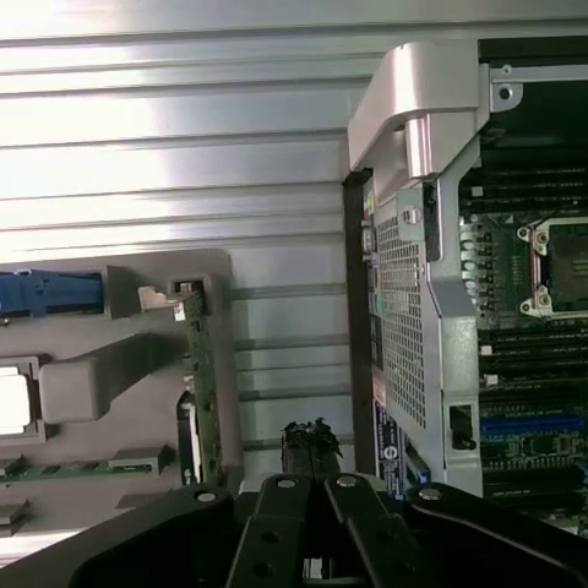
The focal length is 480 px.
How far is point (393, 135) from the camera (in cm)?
24.1
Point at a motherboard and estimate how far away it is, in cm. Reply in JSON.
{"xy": [570, 233], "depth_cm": 35.9}
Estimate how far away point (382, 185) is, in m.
0.312
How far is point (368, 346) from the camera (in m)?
0.360
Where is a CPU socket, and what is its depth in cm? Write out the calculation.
Location: (586, 262)
Endpoints: (580, 218), (583, 316)
Size in pixels = √((583 - 580)² + (316 - 218)²) = 98 px
Real size ≈ 7.4 cm
Depth = focal length · real size / size in pixels = 480 · 7.4 / 98 = 36.2 cm
